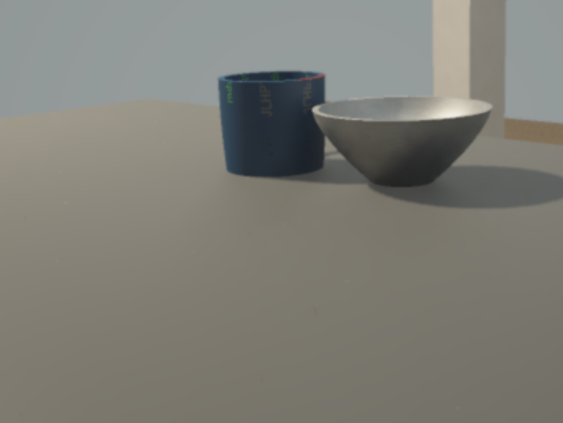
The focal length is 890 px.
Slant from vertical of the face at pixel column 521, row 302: 90°
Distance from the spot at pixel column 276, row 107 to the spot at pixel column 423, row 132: 13.4 cm
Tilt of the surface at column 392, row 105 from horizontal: 68°
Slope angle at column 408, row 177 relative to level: 44°
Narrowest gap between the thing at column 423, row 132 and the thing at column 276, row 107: 0.9 cm
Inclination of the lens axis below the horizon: 14°
